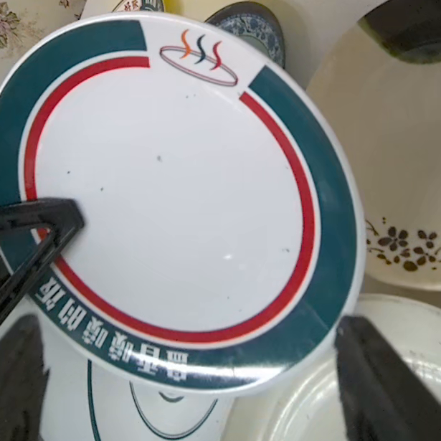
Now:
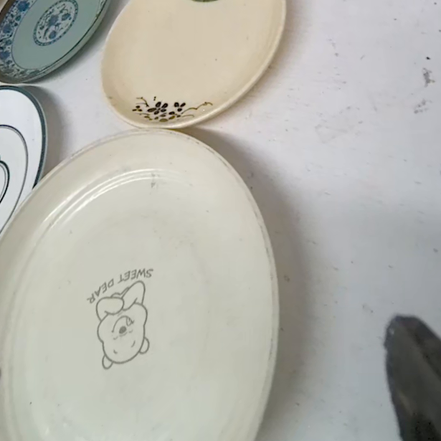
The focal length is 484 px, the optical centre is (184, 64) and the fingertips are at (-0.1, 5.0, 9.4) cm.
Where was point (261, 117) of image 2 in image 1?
out of view
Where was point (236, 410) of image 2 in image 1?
out of view
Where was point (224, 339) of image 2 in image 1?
out of view
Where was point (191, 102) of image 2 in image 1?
out of view
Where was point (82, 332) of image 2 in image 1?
out of view
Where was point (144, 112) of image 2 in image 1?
[375, 247]
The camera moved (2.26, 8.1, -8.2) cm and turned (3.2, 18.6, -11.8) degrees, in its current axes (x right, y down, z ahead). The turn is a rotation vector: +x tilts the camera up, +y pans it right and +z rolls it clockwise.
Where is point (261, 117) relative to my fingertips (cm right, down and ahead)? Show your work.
Match in image 1: out of view, so can't triangulate
Estimated depth ~ 30.5 cm
Right of the camera ~ 4.8 cm
Down from the camera ~ 3.1 cm
From the fingertips = (right, down, depth) - fingertips = (4.8, 3.1, 30.5) - (-0.1, 5.0, 9.4) = (4.9, -1.9, 21.1) cm
Would the fingertips close on that exact spot? no
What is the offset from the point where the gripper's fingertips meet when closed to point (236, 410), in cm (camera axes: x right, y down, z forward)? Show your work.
Match in image 1: out of view, so can't triangulate
Estimated depth ~ 22.3 cm
Right of the camera ~ 2.4 cm
Down from the camera ~ 15.0 cm
From the fingertips = (right, down, depth) - fingertips = (2.4, 15.0, 22.3) - (-0.1, 5.0, 9.4) = (2.5, 10.0, 12.9) cm
Would the fingertips close on that exact spot? no
